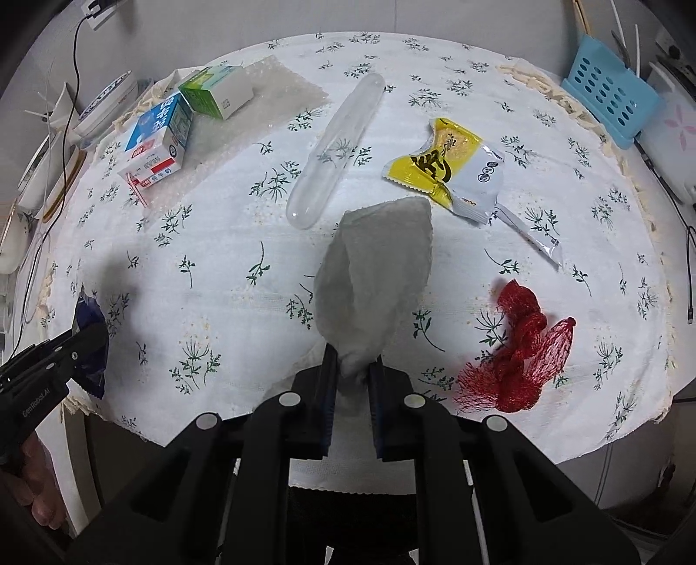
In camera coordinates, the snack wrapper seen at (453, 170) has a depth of 0.189 metres.
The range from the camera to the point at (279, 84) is 0.249 metres.
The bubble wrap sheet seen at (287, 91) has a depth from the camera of 0.241 metres.
